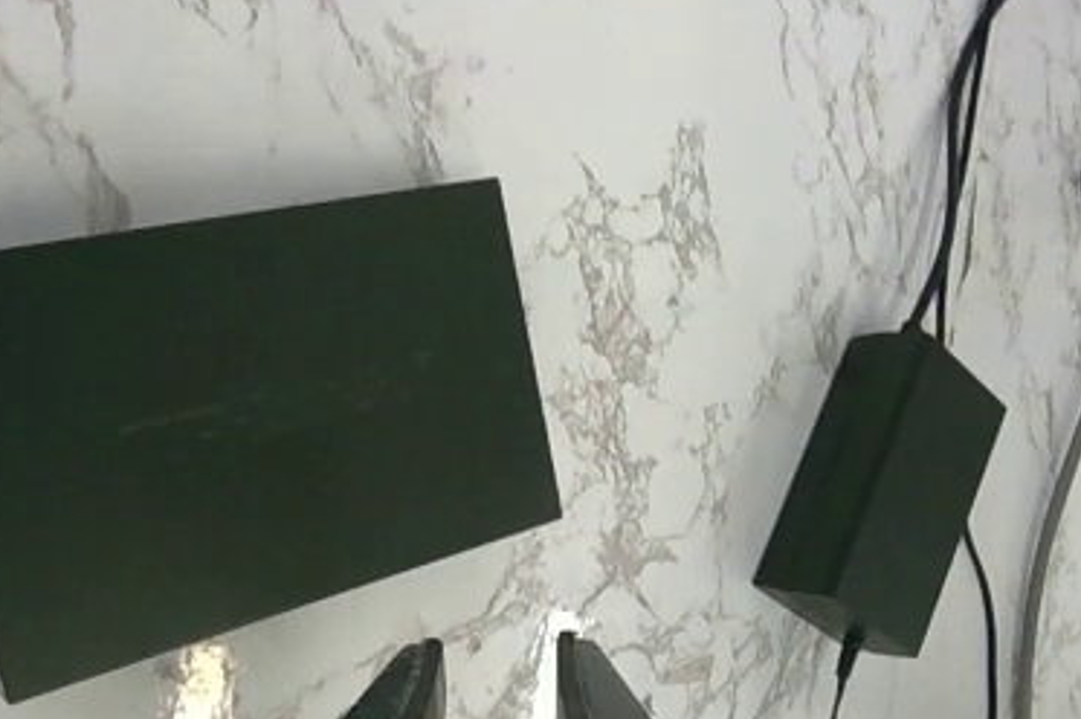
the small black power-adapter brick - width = 64 mm.
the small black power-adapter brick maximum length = 110 mm.
